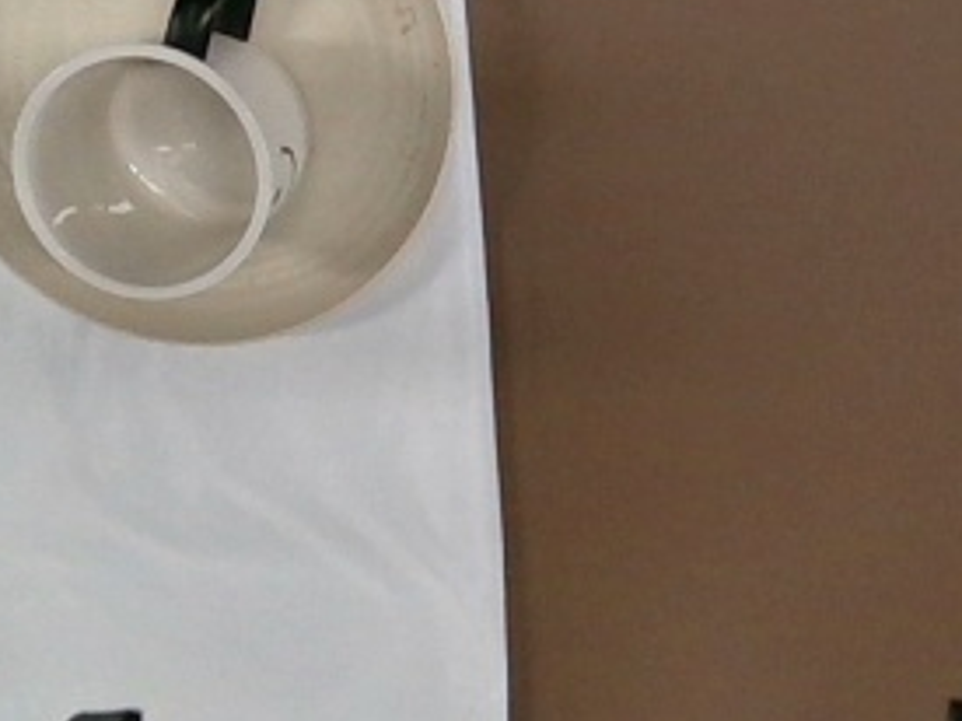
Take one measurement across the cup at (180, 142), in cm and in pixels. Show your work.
True span ≈ 11.6 cm
Edges: (42, 246), (281, 68)
Apparent span = √((281 - 42)² + (246 - 68)²) = 298 px
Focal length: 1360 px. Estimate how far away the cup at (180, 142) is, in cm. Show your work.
Distance = focal length × true span / apparent span = 1360 × 11.6 / 298 = 52.9 cm
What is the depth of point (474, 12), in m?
0.574
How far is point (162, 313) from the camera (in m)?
0.592
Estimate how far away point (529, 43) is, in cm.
57.7
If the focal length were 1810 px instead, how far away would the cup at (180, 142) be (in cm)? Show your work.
Distance = focal length × true span / apparent span = 1810 × 11.6 / 298 = 70.5 cm
